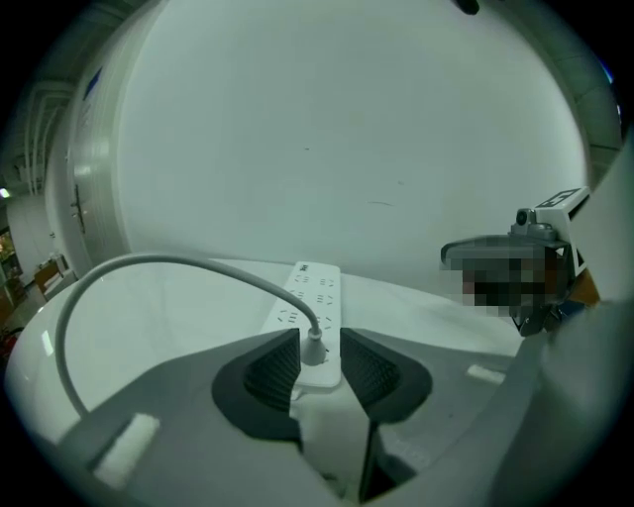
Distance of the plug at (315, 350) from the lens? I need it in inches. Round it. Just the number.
5

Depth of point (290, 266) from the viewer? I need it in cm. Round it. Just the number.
35

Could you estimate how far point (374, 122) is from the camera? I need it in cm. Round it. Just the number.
22

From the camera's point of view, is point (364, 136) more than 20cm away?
yes

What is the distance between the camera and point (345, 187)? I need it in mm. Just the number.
282

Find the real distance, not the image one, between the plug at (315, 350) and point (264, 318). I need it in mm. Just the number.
109

